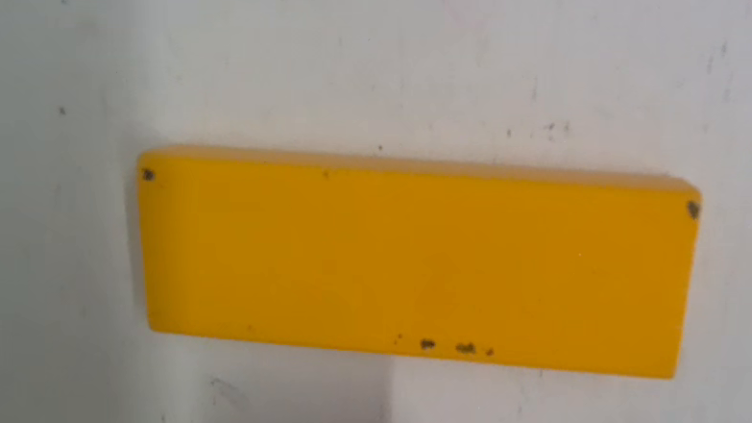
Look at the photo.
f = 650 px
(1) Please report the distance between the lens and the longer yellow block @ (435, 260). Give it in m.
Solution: About 0.104 metres from the camera.
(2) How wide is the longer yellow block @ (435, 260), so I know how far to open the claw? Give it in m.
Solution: Somewhere near 0.030 metres.
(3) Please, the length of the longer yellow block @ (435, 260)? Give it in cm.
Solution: 8.9 centimetres, roughly.
